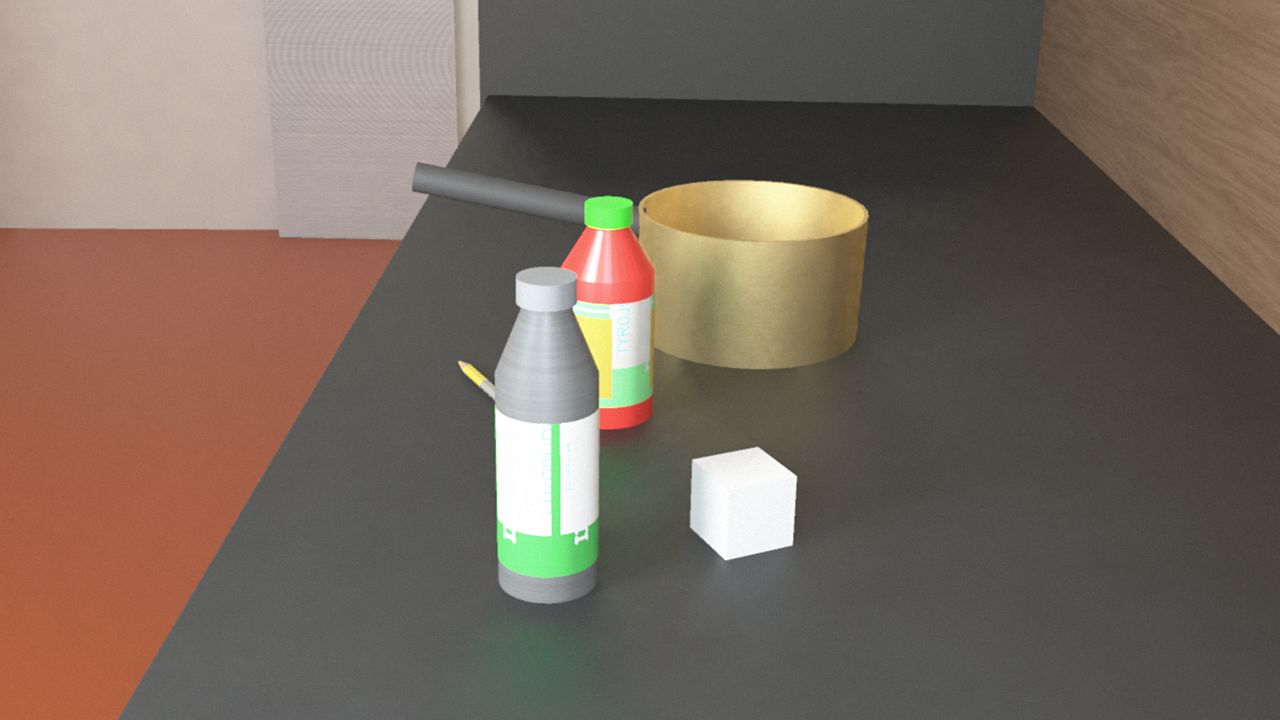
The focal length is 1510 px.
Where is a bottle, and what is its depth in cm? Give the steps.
Pixel: (616, 310)
Opposite edges: (591, 198), (644, 420)
Size in pixels = sqrt((644 - 591)**2 + (420 - 198)**2) = 228 px
Real size ~ 14.9 cm
Distance from the camera = focal length * real size / size in pixels = 1510 * 14.9 / 228 = 98.7 cm
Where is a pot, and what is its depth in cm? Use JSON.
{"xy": [722, 277], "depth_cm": 105.7}
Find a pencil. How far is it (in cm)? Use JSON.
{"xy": [478, 378], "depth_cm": 103.7}
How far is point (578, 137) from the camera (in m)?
1.758
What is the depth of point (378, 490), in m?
0.887
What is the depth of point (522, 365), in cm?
73.1
